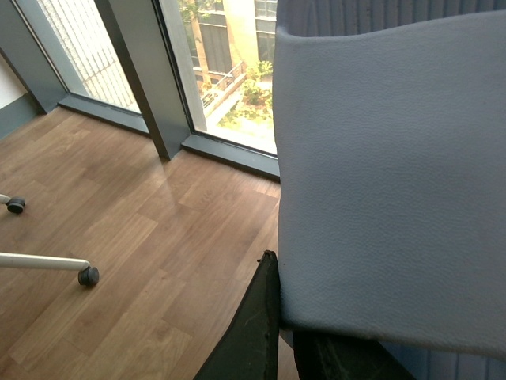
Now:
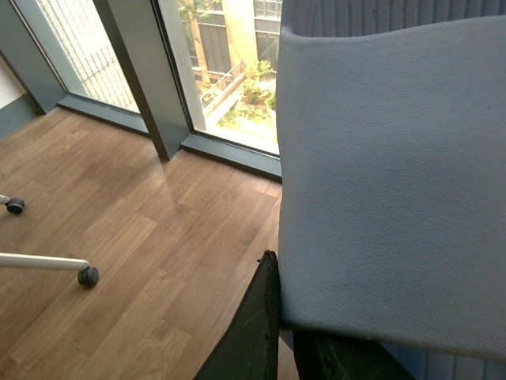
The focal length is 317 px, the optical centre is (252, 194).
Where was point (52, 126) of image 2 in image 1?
[53, 126]
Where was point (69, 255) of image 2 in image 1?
[70, 255]
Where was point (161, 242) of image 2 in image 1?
[162, 242]
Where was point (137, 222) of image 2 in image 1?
[138, 222]
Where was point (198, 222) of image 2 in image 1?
[199, 223]
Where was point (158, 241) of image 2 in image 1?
[158, 241]
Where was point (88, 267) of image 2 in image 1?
[89, 267]
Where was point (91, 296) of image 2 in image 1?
[91, 296]
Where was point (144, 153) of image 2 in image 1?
[145, 153]
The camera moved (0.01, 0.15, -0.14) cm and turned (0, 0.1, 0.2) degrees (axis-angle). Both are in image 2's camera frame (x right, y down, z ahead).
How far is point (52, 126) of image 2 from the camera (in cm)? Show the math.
Same point in image 1: (53, 126)
Lens distortion: small
Without the rotation = (53, 126) rotated by (0, -0.1, -0.2) degrees = (52, 127)
Disparity in y = 127 - 126 = 1 px, too small to triangulate
Depth by eye ~ 153.3 cm
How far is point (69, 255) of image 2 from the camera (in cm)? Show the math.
Same point in image 1: (70, 255)
Lens distortion: small
Without the rotation = (70, 255) rotated by (0, -0.1, -0.2) degrees = (69, 256)
Disparity in y = 256 - 255 = 1 px, too small to triangulate
Depth by eye ~ 99.3 cm
